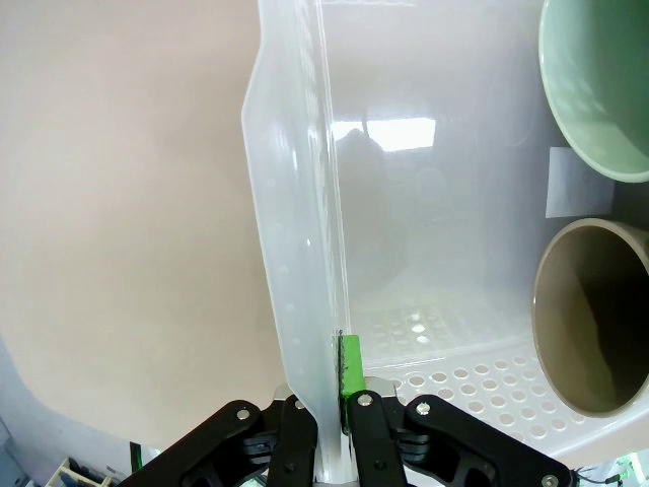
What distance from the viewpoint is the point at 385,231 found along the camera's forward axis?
20.9 centimetres

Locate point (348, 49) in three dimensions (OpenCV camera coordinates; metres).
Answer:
(0.012, -0.103, 0.170)

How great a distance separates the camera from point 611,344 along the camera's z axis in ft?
0.576

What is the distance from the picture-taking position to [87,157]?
0.210 m

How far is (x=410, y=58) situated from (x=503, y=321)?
18.0 cm

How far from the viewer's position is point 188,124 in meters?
0.194

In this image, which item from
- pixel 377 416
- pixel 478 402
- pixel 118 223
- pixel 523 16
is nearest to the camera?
pixel 377 416

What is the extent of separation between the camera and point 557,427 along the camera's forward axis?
0.161m

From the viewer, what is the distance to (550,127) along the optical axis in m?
0.185

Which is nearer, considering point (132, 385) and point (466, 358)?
point (466, 358)

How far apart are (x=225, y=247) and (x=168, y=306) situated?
0.070 m

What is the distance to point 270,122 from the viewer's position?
0.072 metres

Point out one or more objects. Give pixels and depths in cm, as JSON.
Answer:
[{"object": "tan cup", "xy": [593, 325], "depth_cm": 18.6}, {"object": "mint green cup", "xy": [599, 91], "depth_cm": 15.7}]

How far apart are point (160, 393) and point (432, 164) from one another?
0.279 metres

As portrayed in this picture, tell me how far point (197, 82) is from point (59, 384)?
0.354 metres

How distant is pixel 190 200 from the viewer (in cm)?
21.2

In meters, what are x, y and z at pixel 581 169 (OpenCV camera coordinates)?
(0.167, -0.051, 0.194)

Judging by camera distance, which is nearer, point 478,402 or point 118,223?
point 478,402
